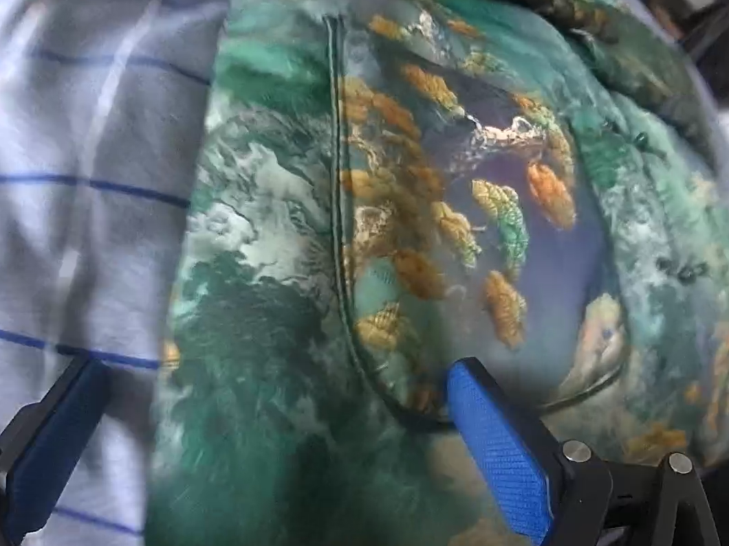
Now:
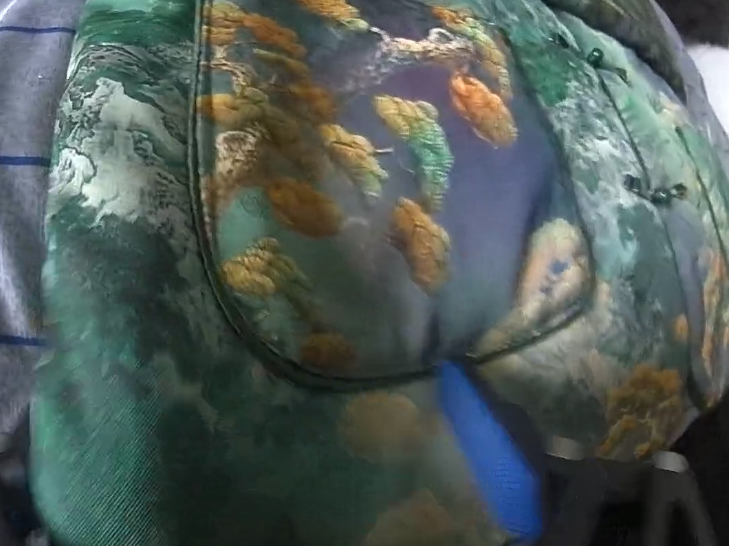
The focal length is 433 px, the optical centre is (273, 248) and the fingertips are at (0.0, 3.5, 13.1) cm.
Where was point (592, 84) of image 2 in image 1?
[637, 168]
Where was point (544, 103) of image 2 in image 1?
[597, 189]
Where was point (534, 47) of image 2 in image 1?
[592, 133]
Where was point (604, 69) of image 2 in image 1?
[648, 152]
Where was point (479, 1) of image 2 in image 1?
[549, 87]
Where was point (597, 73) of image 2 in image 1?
[642, 157]
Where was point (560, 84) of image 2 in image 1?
[611, 171]
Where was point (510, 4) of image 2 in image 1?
[574, 90]
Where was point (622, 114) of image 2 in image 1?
[660, 196]
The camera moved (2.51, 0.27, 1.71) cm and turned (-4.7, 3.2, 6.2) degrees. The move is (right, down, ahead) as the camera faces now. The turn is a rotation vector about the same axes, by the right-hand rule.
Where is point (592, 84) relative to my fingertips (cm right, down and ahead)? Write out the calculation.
In image 1: (637, 168)
Lens distortion: too large to triangulate
Estimated depth ≈ 16.5 cm
Right of the camera ≈ 16.4 cm
Down from the camera ≈ -8.5 cm
From the fingertips = (right, down, depth) − fingertips = (16.4, -8.5, 16.5) − (0.0, 3.5, 13.1) = (16.4, -12.0, 3.4) cm
Between the fingers? no
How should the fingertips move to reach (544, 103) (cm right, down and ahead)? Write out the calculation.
In image 1: (597, 189)
Lens distortion: too large to triangulate
Estimated depth ≈ 13.6 cm
Right of the camera ≈ 10.5 cm
Down from the camera ≈ -5.6 cm
From the fingertips = (right, down, depth) − fingertips = (10.5, -5.6, 13.6) − (0.0, 3.5, 13.1) = (10.5, -9.1, 0.5) cm
Between the fingers? no
